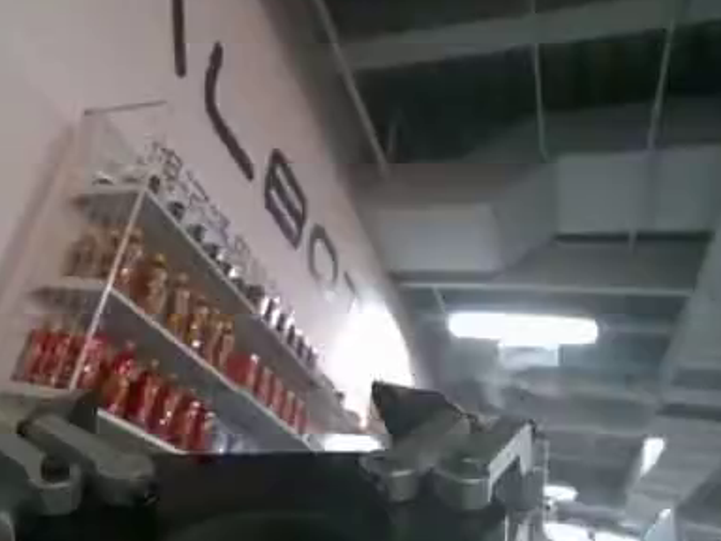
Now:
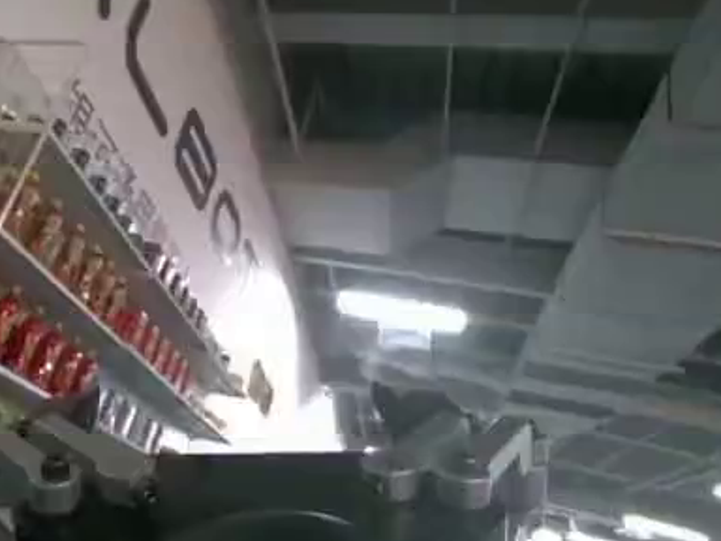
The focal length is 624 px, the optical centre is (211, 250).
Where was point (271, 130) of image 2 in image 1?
[356, 160]
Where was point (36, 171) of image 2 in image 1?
[138, 228]
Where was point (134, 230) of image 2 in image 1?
[234, 274]
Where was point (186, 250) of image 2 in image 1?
[287, 289]
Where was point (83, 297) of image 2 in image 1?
[194, 346]
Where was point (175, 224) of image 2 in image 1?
[273, 264]
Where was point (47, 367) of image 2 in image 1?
[167, 417]
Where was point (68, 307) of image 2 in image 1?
[181, 357]
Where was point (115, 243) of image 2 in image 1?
[219, 289]
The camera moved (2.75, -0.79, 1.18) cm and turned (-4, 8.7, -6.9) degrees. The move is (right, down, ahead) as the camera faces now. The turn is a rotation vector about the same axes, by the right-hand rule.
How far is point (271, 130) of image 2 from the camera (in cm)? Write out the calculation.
Match in image 1: (356, 160)
Lens distortion: small
Without the rotation = (356, 160) rotated by (4, -8.7, 6.9) degrees = (272, 130)
Shift in x = 272 - 271 = 1 px, too small to triangulate
Estimated depth ≈ 616.4 cm
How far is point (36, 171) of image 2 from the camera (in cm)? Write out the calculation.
Match in image 1: (138, 228)
Lens distortion: small
Without the rotation = (138, 228) rotated by (4, -8.7, 6.9) degrees = (45, 168)
Shift in x = 45 - 36 = 9 px, too small to triangulate
Estimated depth ≈ 218.4 cm
